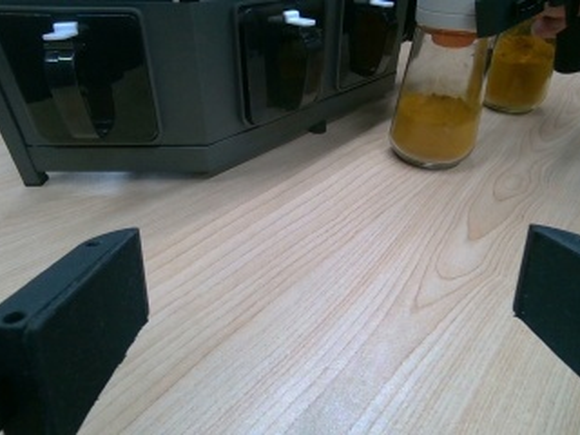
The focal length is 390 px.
So how far is the surface at column 265, row 151 from the surface at column 142, row 408? Tell me briefly. Answer: Around 22.5 centimeters.
For this image, determine the depth of the surface at column 265, row 151. Tell me briefly. Answer: It's about 33.5 centimeters away.
How far away from the viewer does the surface at column 154, row 347 sit? Tell me briefly. Answer: About 18.0 centimeters.
Measure how much further back the surface at column 497, row 78 is relative to the surface at column 106, row 214. Tell me briefly. Answer: By about 13.9 centimeters.
Say the depth of the surface at column 75, row 96. Tell me briefly. Answer: The depth is 22.9 centimeters.
Depth reading at the surface at column 535, row 66? Tell me briefly. Answer: The depth is 38.1 centimeters.
